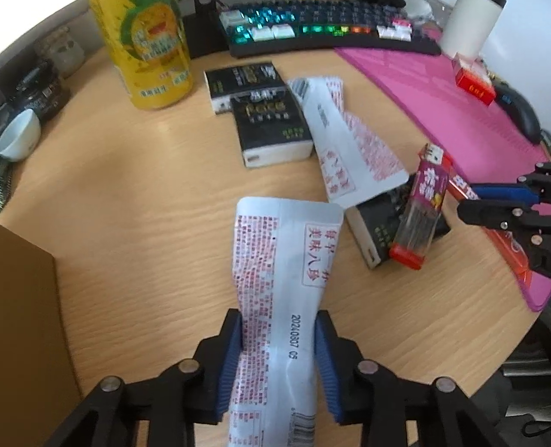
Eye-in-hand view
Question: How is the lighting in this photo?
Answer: Bright enough to see clearly

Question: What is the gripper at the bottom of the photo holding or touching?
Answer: A white packet with printed text

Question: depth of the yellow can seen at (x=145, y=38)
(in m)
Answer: 0.136

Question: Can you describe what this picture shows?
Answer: A black gripper is at a white packet with printed text on a cluttered wooden table, with small boxes, a yellow can, a keyboard and another robot gripper around it.

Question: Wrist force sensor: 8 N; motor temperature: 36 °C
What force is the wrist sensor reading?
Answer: The wrist force sensor reads 8 N.

